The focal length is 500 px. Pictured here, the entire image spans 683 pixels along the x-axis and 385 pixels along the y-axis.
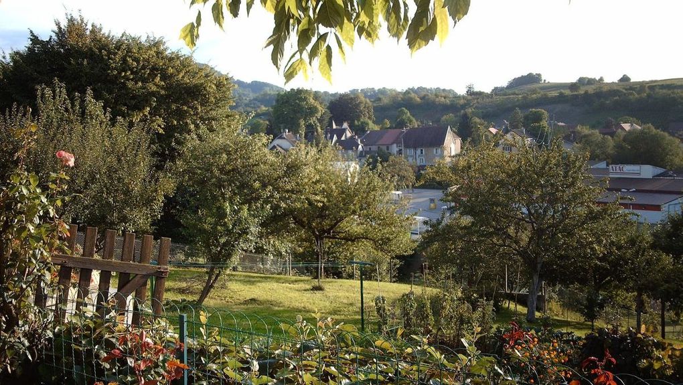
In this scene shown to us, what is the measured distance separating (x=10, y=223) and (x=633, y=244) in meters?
18.1

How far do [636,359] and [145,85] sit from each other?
19606mm

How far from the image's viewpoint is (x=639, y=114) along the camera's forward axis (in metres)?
77.4

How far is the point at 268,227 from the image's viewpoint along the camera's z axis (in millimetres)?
17438

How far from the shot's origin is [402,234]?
19875 mm

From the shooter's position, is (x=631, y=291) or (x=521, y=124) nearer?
(x=631, y=291)

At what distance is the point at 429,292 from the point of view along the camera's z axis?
13.6m

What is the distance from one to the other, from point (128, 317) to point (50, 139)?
35.6 feet

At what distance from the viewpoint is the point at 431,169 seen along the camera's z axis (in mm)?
20766

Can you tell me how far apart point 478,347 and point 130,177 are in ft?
32.6

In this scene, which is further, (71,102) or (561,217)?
(71,102)

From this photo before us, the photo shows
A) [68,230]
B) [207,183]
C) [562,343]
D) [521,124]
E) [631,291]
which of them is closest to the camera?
[68,230]

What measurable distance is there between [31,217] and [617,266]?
17.8 meters

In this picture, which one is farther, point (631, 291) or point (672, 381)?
point (631, 291)

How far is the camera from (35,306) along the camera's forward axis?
3.73 metres

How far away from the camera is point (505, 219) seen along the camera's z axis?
49.5ft

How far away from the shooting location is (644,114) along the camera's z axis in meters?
77.1

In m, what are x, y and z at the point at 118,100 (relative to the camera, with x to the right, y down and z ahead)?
(-8.91, -3.66, 19.97)

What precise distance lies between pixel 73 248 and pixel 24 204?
0.84 m

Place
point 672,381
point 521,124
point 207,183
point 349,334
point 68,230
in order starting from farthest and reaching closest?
1. point 521,124
2. point 207,183
3. point 672,381
4. point 68,230
5. point 349,334

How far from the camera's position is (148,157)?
15.3 meters

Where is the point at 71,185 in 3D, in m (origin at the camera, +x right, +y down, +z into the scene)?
(-6.96, -0.17, 12.92)

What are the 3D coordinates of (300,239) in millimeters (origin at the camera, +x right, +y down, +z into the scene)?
(-1683, 1916, 20453)
